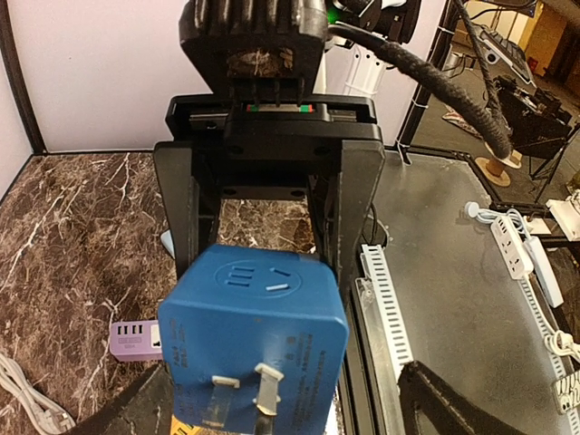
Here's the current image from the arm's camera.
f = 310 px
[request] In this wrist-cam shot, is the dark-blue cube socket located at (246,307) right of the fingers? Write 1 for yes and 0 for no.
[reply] 0
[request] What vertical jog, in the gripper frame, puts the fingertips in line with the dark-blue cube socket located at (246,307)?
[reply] It's 1.0 in up in the gripper's frame.
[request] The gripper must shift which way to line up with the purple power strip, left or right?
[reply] Hmm, left.
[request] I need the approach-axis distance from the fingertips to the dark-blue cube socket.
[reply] 0.3 in more.
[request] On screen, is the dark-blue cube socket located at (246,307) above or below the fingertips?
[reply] In the picture, the dark-blue cube socket located at (246,307) is above the fingertips.
